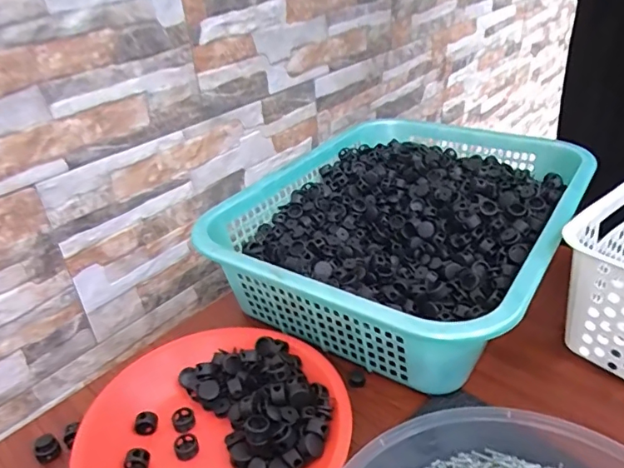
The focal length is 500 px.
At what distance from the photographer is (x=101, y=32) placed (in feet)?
1.498

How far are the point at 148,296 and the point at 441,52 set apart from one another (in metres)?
0.712

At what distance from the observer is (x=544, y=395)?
407 millimetres

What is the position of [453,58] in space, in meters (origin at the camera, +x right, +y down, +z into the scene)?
(0.282, -0.350, 0.998)

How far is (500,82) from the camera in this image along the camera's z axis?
48.18 inches

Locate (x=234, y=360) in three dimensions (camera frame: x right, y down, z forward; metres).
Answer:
(-0.066, 0.107, 0.425)

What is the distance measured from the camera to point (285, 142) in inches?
27.43

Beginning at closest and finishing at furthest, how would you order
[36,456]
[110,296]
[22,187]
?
1. [36,456]
2. [22,187]
3. [110,296]

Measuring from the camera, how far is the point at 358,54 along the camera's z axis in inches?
30.40

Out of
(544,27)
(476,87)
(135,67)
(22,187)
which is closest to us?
(22,187)

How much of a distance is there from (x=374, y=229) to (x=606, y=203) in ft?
0.717

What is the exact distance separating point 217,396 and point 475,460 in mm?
197

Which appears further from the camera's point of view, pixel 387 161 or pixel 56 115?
pixel 387 161

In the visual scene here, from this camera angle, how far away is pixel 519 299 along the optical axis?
35.1 centimetres

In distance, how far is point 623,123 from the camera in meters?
0.550

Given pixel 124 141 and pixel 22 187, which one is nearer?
pixel 22 187

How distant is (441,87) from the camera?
997 millimetres

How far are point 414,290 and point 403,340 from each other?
79 mm

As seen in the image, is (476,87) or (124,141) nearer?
(124,141)

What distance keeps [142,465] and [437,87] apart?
0.859 meters

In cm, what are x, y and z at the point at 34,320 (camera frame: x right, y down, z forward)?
(-27.5, 8.5, 49.5)

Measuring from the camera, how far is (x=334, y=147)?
2.072 feet

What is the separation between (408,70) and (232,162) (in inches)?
16.56
